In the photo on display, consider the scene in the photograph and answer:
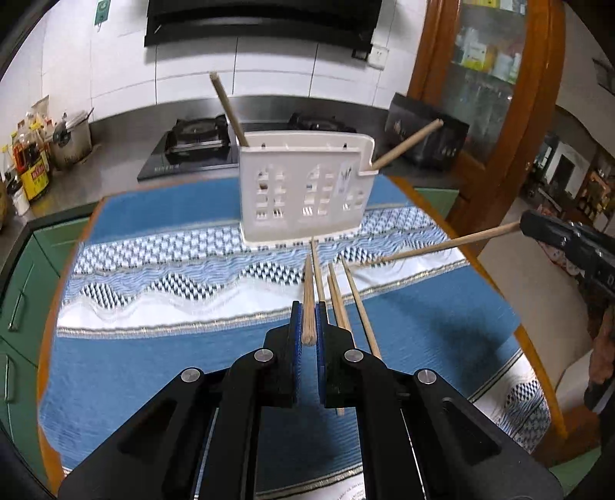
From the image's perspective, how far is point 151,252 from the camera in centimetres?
28.6

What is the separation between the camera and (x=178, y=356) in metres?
0.199

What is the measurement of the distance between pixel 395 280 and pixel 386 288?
2.4cm

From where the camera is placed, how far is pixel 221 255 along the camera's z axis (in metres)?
0.305

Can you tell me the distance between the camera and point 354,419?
0.182m

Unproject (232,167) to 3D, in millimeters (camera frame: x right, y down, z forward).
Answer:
(-191, -202, 543)

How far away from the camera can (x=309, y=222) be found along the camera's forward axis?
0.331 m

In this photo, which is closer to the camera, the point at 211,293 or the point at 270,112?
the point at 211,293

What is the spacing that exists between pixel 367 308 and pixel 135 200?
467 millimetres

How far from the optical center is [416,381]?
0.207 ft

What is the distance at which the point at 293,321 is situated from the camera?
10.3 cm

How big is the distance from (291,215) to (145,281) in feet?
0.711

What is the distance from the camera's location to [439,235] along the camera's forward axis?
0.405 meters

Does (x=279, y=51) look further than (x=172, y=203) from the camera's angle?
Yes

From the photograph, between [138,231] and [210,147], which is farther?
[210,147]

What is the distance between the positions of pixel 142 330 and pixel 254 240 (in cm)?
19.4

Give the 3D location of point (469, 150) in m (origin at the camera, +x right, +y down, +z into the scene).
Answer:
(0.685, -0.421, 0.785)
